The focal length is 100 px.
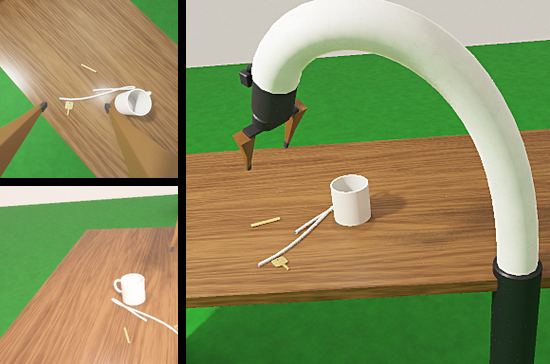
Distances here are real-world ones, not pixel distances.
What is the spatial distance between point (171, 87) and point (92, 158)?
0.444 metres

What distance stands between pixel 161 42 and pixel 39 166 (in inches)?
53.51

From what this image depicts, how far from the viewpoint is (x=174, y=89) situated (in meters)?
0.475

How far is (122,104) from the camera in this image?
0.354 meters

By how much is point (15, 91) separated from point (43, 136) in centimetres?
57.2

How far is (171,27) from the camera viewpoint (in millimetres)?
1694

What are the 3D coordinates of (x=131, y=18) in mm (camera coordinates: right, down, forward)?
(205, -347, 519)

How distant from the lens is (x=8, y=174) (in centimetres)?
89.7

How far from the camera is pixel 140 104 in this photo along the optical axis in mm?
390

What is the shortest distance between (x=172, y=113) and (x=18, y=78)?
24.64 inches

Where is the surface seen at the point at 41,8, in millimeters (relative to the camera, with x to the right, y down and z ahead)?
(-211, -359, 438)

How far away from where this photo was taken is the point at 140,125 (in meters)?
0.410

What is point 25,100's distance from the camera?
105.8 cm

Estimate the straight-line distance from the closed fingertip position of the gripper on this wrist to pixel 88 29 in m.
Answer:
0.429

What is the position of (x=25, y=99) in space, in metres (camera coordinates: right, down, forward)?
(-0.689, 0.114, 1.060)

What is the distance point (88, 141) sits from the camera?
14.16 inches

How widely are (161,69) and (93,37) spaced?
13.48 inches

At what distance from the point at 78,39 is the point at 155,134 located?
1.618 feet

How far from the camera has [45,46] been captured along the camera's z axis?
404mm
